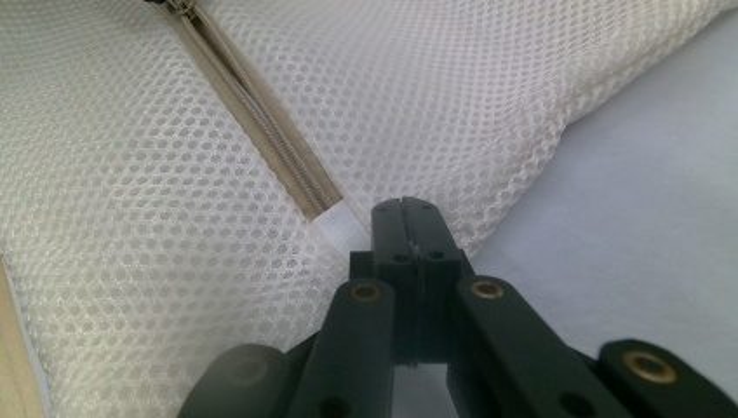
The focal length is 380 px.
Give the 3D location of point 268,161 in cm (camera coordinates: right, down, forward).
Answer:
(-2.8, -1.4, 10.8)

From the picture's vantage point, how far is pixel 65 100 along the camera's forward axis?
5.05 inches

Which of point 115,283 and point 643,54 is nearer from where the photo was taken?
point 115,283

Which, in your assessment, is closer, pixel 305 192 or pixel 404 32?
pixel 305 192

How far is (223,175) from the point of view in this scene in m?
0.103

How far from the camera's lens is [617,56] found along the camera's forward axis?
11.9 centimetres

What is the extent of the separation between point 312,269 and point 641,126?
5.42 inches

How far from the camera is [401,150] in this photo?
4.38 inches

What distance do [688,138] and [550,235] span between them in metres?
0.068

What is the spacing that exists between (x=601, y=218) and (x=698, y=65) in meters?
0.083

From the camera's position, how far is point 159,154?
4.12 inches

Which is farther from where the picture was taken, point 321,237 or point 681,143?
point 681,143

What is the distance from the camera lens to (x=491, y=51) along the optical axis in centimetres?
14.6

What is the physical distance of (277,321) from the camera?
0.298 feet

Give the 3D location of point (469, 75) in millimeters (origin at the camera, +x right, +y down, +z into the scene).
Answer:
(36, -48, 136)

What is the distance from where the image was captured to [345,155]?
4.20 inches

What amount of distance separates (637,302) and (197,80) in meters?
0.155

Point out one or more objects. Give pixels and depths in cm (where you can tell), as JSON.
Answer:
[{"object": "metal slider", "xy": [174, 4]}, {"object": "zipper", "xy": [260, 131], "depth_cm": 11.8}]
